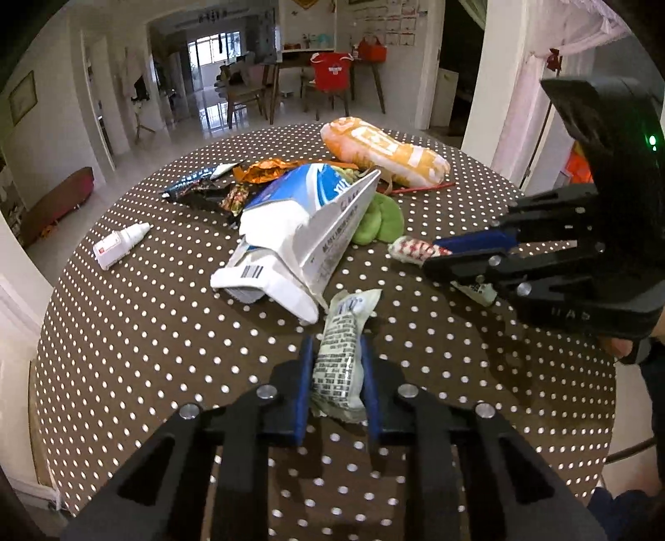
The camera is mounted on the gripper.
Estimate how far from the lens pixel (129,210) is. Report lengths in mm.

197 millimeters

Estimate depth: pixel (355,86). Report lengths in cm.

310.5 centimeters

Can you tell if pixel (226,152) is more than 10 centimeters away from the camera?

yep

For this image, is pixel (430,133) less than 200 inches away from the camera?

yep

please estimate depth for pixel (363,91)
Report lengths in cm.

304.1 centimeters

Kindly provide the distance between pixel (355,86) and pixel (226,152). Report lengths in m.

4.019 meters

